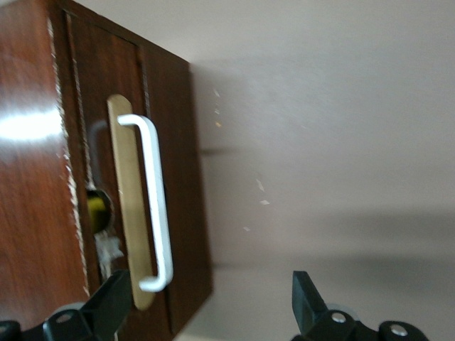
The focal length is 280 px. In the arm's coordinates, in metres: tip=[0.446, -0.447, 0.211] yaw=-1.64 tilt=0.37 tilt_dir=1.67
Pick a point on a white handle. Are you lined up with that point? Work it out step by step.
White handle: at (152, 283)
Going straight down, the gripper lands at: (280, 196)
Error right in the image ~ -0.087 m
Error up in the image ~ -0.051 m
Image right, in the arm's axes = (cos(yaw), sin(yaw)) = (cos(-1.64), sin(-1.64)) = (-0.069, -0.998)
Image up, in the arm's axes = (-sin(yaw), cos(yaw)) = (0.998, -0.069)
Move = error right * image right + error up * image up = -0.087 * (-0.069, -0.998) + (-0.051) * (0.998, -0.069) = (-0.045, 0.090) m
New position = tip + move = (0.446, -0.447) + (-0.045, 0.090) = (0.401, -0.357) m
Distance to move = sqrt((-0.045)**2 + 0.090**2) = 0.101 m
Lined up (within 0.02 m)? 0.101 >= 0.02, so no
